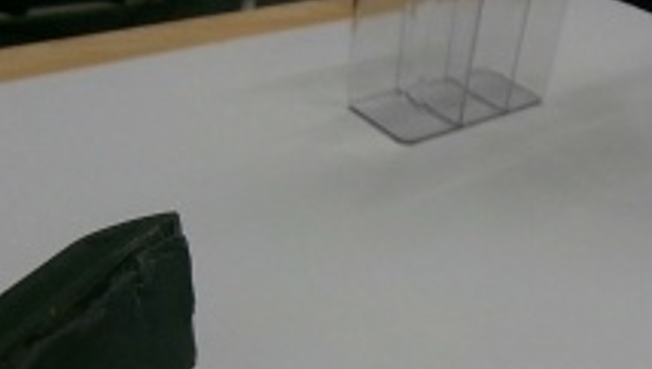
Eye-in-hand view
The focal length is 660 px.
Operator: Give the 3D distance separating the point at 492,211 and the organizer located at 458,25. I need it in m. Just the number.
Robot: 0.104
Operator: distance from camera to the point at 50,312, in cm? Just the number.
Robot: 6.7
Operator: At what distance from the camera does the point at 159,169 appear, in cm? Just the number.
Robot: 34.8
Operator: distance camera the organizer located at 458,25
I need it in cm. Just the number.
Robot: 35.4
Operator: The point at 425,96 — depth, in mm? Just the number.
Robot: 370
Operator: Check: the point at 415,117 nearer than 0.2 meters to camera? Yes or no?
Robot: no
